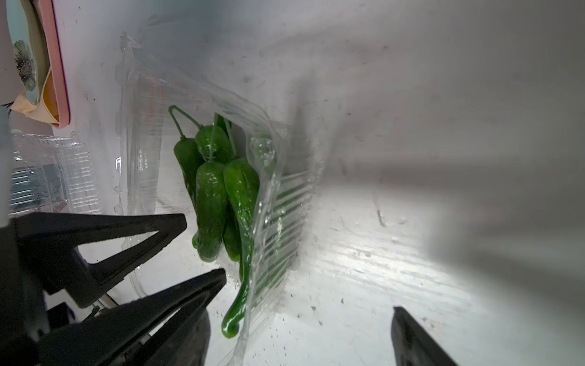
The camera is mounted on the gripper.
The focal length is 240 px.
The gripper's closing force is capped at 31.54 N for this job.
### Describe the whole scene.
Several green peppers lie in a clear container on a pale, shiny surface. Black gripper fingers reach in from the lower left, and more dark parts show along the bottom edge. Part of another clear ridged item and some pink-edged, colourful things are at the left.

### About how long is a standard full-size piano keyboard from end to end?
A full 88-key piano keyboard is about 1.2 metres long.

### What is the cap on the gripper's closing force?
31.54 N

### the depth at the point at column 227, row 10?
Around 165 millimeters.

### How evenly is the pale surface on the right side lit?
Unevenly, with soft shadows and glare

### What depth would a depth sensor at the camera report for the point at column 240, row 159?
Around 139 millimeters.

### How far off is the peppers located at column 215, row 200 from whoever took this picture?
Around 146 millimeters.

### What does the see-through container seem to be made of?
Clear plastic

### From the camera, how far is the point at column 61, row 224?
Around 136 millimeters.

